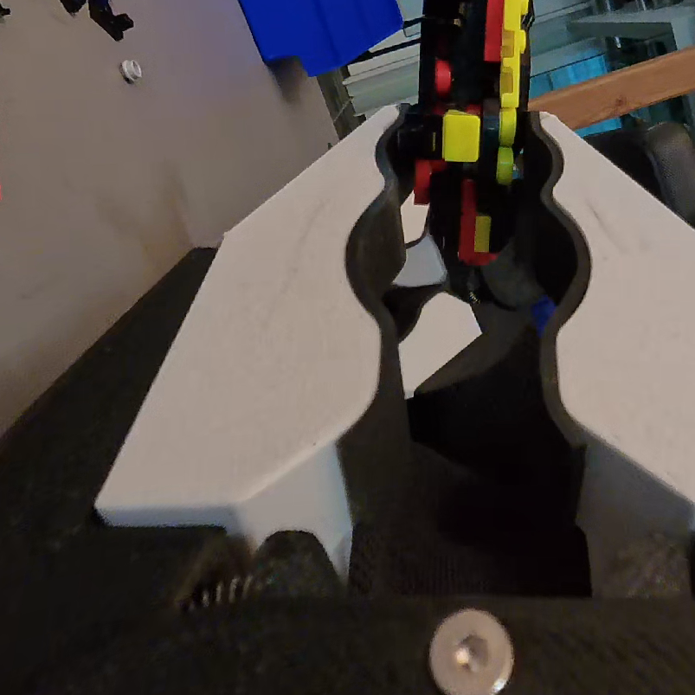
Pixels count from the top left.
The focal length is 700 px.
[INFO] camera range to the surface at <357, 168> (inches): 4.3
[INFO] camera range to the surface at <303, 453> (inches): 2.9
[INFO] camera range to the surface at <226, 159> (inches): 13.4
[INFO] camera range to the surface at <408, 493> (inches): 13.7
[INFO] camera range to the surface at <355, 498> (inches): 3.0
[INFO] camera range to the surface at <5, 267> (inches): 6.9
